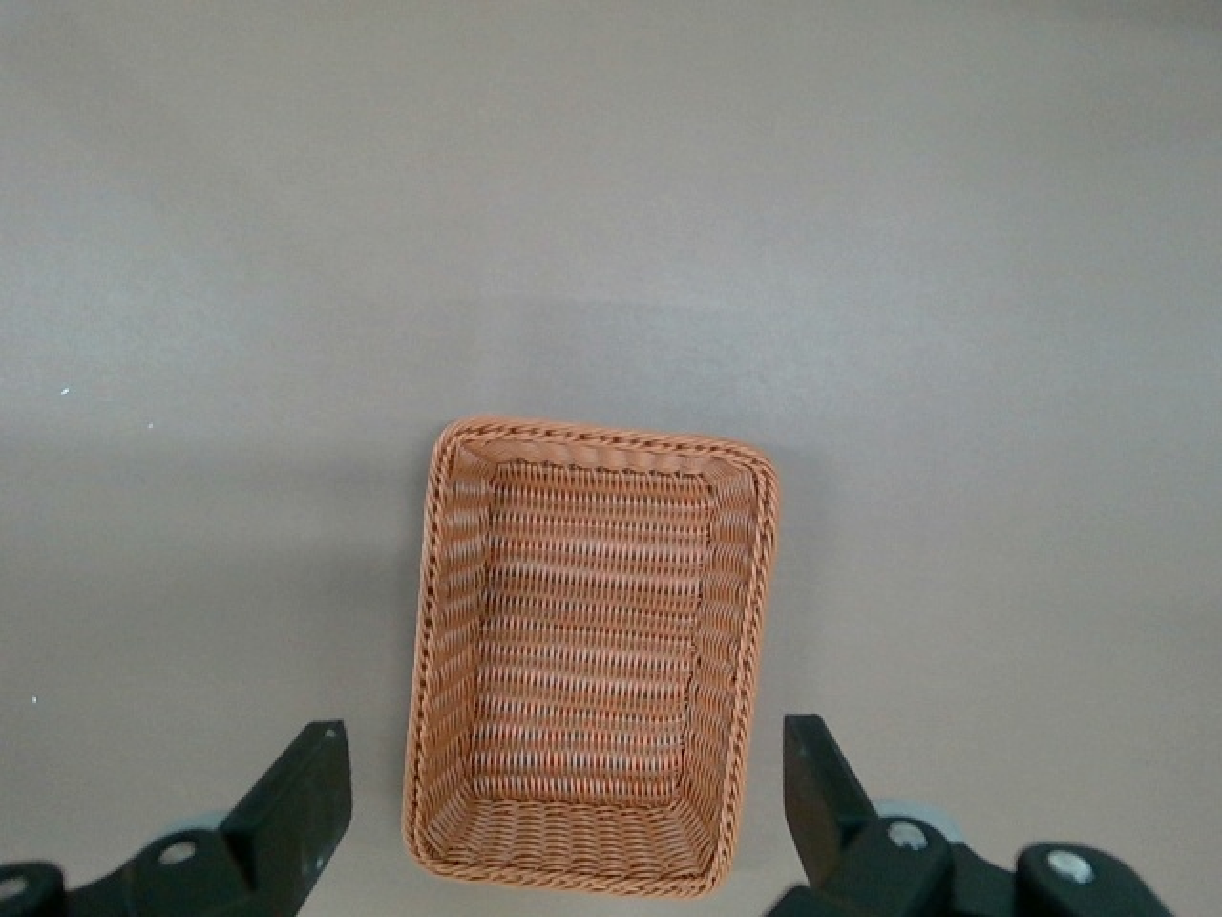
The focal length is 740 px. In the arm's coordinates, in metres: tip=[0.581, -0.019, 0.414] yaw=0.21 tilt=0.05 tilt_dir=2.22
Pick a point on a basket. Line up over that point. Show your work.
Basket: pixel (596, 564)
Spot straight below the gripper: (607, 502)
Offset right in the image ≈ -0.009 m
Offset up in the image ≈ -0.048 m
Image right, in the arm's axes = (cos(yaw), sin(yaw)) = (cos(0.21), sin(0.21)) = (0.978, 0.208)
Image up, in the arm's axes = (-sin(yaw), cos(yaw)) = (-0.208, 0.978)
Move = offset right × image right + offset up × image up = -0.009 × (0.978, 0.208) + (-0.048) × (-0.208, 0.978) = (0.001, -0.049) m
New position = tip + move = (0.581, -0.019) + (0.001, -0.049) = (0.582, -0.068) m
Distance to move = √(0.001² + (-0.049)²) = 0.049 m
Lined up already (within 0.02 m)? 0.049 ≥ 0.02, so no
